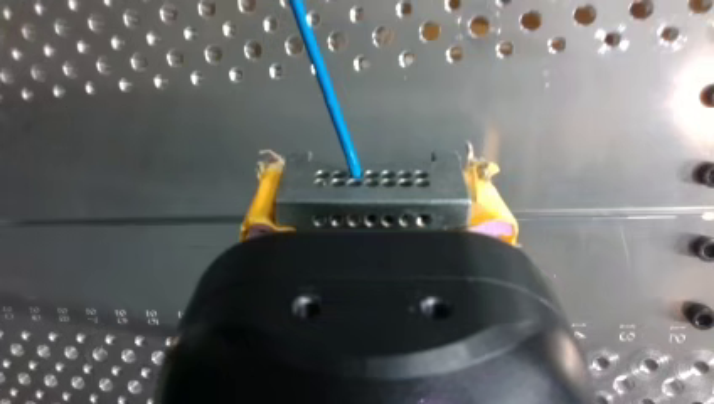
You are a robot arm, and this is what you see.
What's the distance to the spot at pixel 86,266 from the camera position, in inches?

Around 11.1 in.

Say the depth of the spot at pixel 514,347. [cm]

It's roughly 7.3 cm from the lens.

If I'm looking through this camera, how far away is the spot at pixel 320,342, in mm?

I'd estimate 72 mm.

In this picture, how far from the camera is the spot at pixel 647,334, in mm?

Somewhere near 220 mm.

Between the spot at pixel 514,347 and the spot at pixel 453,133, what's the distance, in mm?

It's about 157 mm.

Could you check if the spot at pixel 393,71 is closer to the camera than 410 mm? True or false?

True

